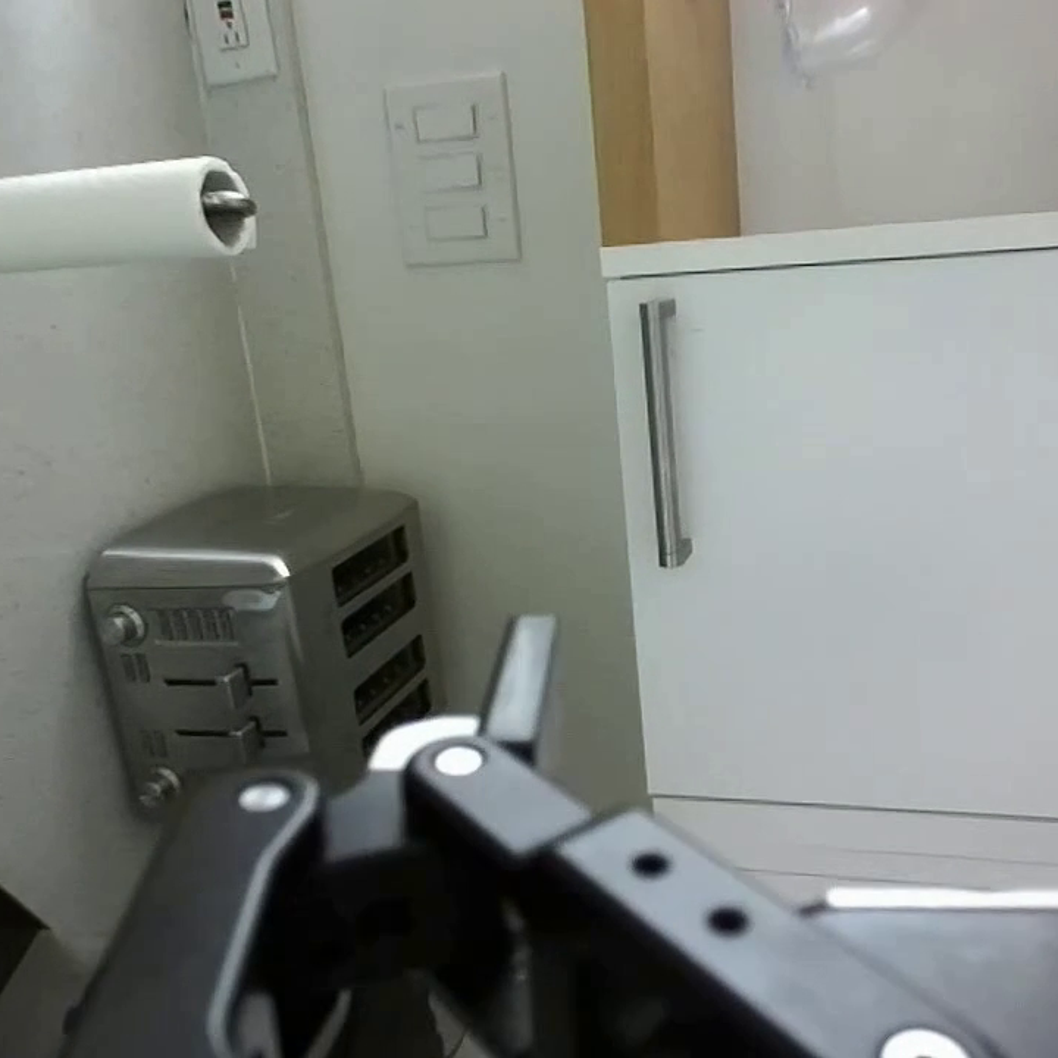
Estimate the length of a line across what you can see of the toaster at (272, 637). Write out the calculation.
Physical size: about 28.8 cm
Edges: (103, 674), (429, 603)
Apparent size = sqrt((429 - 103)^2 + (674 - 603)^2) = 334 px
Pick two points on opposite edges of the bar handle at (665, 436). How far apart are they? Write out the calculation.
Physical size: about 17.1 cm
Edges: (656, 298), (675, 567)
Apparent size = sqrt((675 - 656)^2 + (567 - 298)^2) = 270 px
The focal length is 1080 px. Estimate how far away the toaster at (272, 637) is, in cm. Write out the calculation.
Depth = focal length * physical size / apparent size = 1080 * 28.8 / 334 = 93.1 cm
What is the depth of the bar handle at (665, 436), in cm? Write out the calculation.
Depth = focal length * physical size / apparent size = 1080 * 17.1 / 270 = 68.4 cm
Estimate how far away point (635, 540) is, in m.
0.725
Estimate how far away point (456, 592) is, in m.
1.092
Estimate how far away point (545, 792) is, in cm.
10.9
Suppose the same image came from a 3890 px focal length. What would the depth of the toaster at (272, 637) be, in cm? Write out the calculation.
Depth = focal length * physical size / apparent size = 3890 * 28.8 / 334 = 335.4 cm
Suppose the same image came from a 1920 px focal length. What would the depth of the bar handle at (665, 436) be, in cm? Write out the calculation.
Depth = focal length * physical size / apparent size = 1920 * 17.1 / 270 = 121.6 cm
